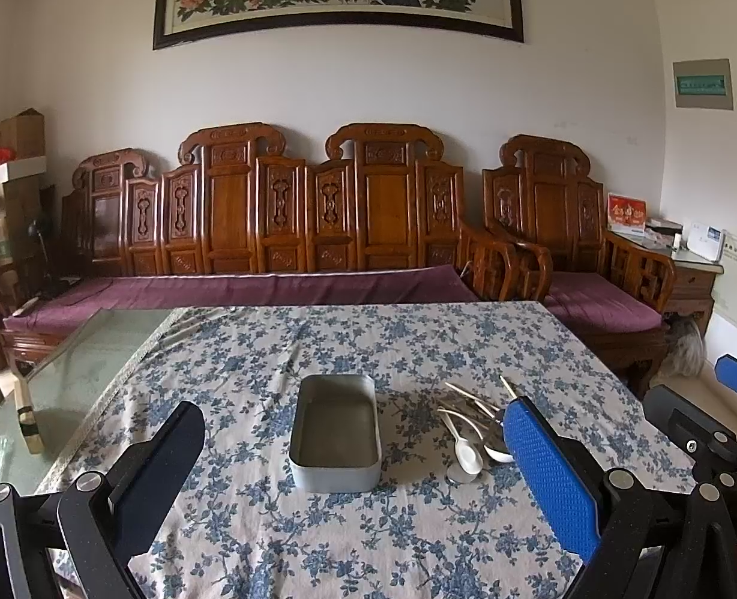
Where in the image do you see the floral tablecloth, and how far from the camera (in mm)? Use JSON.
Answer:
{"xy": [355, 539], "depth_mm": 381}

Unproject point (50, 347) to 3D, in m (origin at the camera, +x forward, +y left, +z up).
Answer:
(1.060, 1.270, -0.194)

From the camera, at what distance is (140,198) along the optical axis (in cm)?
152.5

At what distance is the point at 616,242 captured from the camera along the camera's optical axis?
152.7 cm

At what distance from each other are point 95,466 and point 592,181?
2.168m

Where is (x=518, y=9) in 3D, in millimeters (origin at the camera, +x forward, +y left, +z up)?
(1298, -765, 1431)

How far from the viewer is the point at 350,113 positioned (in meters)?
1.519

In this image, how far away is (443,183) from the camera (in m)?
1.586

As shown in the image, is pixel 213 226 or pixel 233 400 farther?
pixel 213 226

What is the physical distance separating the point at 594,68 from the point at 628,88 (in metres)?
0.263

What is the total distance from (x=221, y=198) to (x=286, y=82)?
61.9 centimetres

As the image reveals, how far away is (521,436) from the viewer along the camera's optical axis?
0.102 meters

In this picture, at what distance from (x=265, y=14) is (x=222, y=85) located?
40.5 cm

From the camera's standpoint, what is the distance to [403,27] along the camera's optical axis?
53.91 inches

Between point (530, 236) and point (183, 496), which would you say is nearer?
point (183, 496)

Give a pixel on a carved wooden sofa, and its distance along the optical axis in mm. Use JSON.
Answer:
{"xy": [295, 226], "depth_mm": 1590}

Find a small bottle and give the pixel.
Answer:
[28,412]

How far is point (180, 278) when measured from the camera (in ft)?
4.988

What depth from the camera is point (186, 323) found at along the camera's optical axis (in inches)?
34.96

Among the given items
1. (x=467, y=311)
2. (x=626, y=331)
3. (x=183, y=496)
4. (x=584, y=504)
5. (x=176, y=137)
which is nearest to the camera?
(x=584, y=504)

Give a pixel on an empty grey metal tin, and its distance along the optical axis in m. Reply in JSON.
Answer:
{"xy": [335, 433], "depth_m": 0.555}

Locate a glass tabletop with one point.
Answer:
(55, 394)
